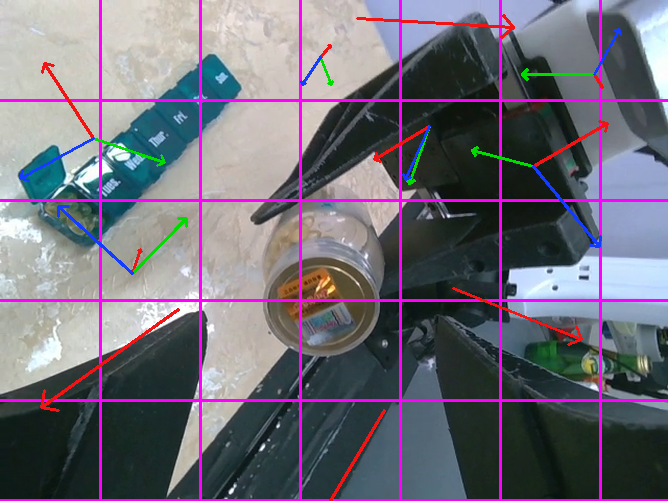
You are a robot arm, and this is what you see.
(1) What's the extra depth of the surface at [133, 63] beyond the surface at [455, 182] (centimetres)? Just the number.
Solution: 13.9
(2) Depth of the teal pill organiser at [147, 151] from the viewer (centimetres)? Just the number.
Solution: 30.7
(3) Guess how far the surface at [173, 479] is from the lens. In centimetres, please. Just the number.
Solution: 31.0
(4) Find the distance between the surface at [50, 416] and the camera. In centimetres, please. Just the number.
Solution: 6.7
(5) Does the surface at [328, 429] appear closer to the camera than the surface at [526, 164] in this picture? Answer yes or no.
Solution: no
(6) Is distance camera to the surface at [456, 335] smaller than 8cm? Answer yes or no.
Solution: no
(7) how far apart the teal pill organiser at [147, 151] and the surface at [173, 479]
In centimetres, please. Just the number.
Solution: 25.2
